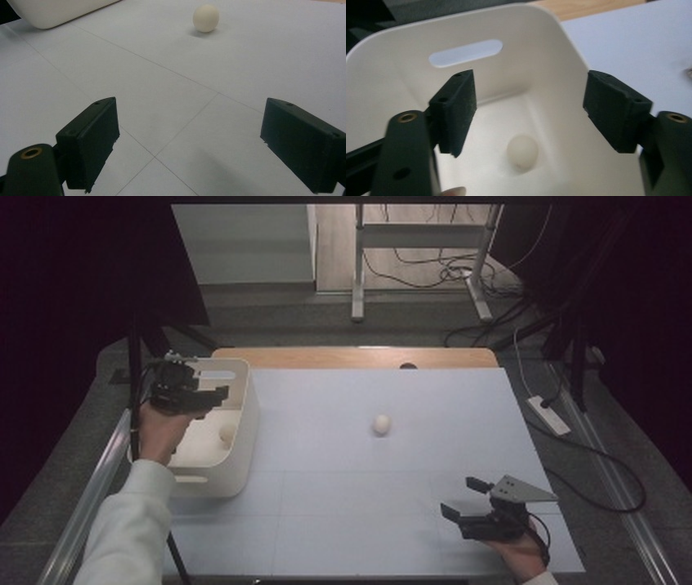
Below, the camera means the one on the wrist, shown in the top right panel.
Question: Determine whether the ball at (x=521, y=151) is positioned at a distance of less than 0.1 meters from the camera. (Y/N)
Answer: N

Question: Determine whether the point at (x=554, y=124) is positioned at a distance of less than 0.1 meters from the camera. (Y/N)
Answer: N

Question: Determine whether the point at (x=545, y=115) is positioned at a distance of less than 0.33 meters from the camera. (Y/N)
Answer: Y

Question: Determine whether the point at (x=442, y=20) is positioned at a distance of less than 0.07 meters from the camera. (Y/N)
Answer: N

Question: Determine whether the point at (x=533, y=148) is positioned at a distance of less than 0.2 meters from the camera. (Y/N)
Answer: N

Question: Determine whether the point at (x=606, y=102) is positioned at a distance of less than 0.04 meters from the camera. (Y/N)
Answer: N

